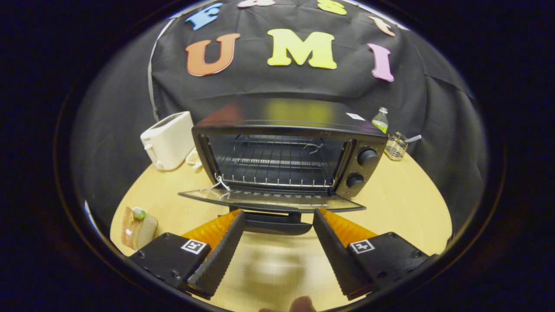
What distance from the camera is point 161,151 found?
329mm

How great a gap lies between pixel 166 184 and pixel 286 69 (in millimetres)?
752

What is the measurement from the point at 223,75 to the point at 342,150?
2.266ft

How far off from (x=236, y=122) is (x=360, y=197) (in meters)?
0.336

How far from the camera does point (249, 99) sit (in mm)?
625

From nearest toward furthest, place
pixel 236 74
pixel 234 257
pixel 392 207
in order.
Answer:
pixel 234 257
pixel 392 207
pixel 236 74

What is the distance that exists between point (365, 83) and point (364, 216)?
2.495 feet

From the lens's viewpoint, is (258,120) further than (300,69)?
No

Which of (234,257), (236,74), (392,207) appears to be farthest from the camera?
(236,74)

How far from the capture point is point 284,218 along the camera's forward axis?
144 millimetres

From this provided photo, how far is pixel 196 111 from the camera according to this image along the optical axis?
24.39 inches

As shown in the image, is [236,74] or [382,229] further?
[236,74]

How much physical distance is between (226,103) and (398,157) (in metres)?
0.833

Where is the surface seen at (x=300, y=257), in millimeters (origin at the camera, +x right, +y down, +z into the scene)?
(34, 201, 184)

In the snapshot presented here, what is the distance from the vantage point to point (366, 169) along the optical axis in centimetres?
21.4

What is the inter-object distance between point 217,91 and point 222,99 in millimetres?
57

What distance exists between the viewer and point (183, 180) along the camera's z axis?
0.357 meters

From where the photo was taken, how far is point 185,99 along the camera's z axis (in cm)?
56.5

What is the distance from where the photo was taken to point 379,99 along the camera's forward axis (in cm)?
60.6

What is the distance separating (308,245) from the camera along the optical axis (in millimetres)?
207

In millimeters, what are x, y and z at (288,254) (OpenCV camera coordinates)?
(12, 196, 190)

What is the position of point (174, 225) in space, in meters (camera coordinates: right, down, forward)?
(-0.245, 0.177, 0.210)
